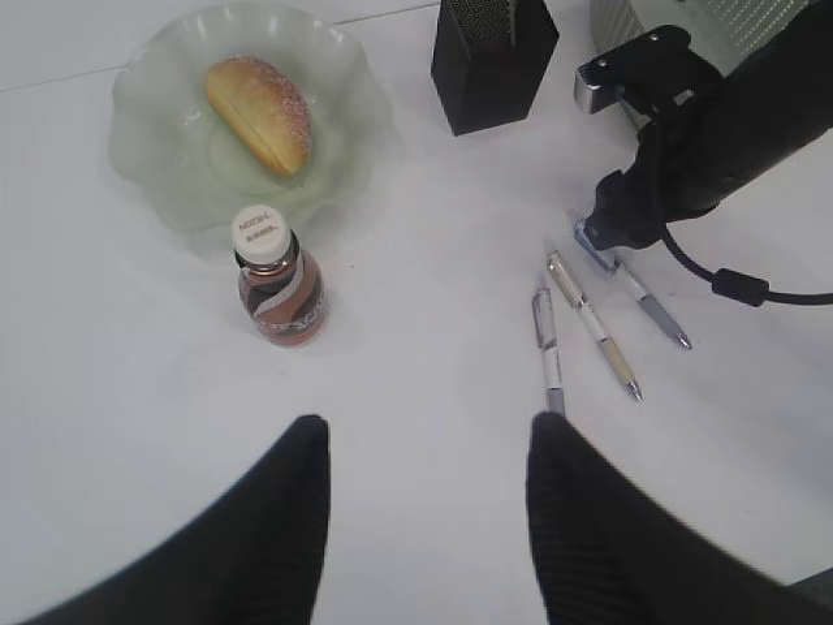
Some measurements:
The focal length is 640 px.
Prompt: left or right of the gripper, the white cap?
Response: Left

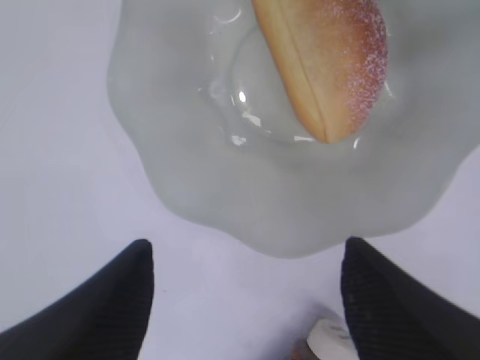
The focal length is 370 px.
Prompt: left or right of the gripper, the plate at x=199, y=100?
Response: Left

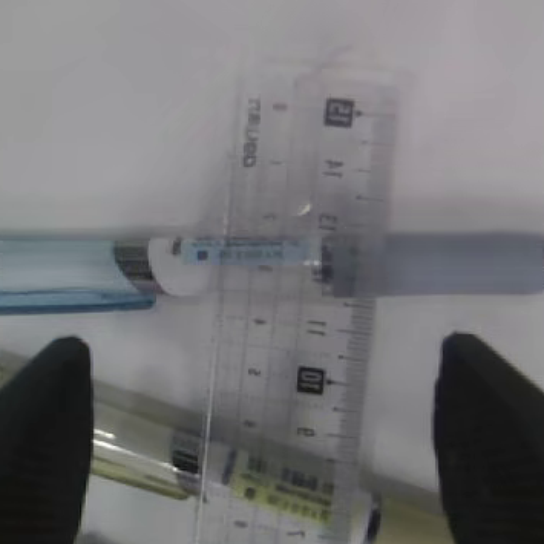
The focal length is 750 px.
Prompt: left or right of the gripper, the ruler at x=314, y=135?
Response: Right

